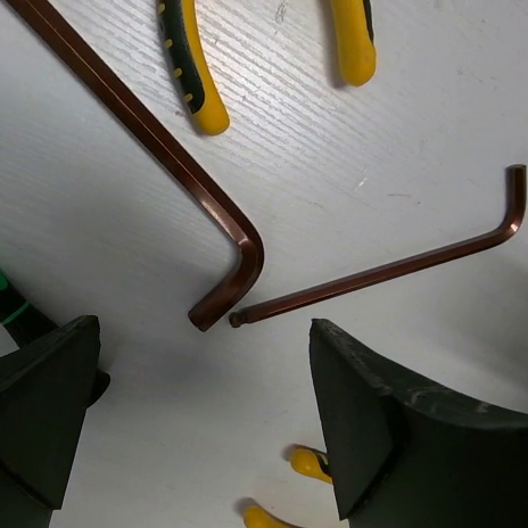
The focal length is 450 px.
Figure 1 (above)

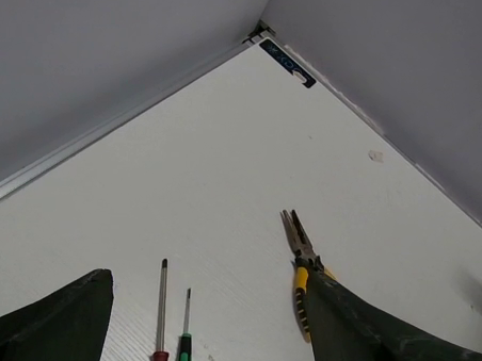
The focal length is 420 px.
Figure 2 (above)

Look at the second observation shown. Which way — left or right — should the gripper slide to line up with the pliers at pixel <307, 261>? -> right
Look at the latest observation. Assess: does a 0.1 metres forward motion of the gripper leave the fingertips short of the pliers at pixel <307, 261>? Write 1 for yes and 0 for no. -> 1
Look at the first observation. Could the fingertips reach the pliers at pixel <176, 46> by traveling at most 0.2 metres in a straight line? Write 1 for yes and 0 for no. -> 1
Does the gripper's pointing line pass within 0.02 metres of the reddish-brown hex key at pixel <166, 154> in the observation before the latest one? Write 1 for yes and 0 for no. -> 0
